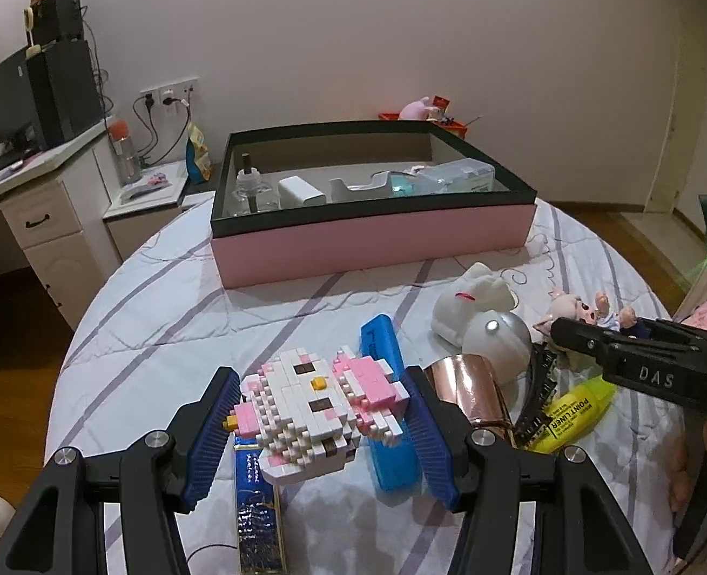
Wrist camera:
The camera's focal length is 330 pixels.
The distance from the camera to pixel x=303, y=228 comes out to 224 mm.
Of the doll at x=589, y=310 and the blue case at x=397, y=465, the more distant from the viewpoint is the doll.
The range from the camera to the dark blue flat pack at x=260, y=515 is 114 mm.
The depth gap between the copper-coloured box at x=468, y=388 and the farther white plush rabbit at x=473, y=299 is 43 mm.
